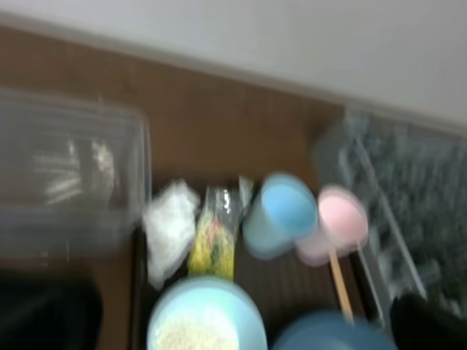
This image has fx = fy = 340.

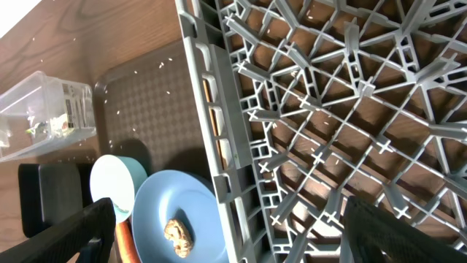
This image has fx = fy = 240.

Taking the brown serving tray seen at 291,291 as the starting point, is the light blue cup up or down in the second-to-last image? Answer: Up
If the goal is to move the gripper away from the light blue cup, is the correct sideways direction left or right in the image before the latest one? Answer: Left
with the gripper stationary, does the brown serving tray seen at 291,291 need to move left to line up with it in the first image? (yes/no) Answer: Yes
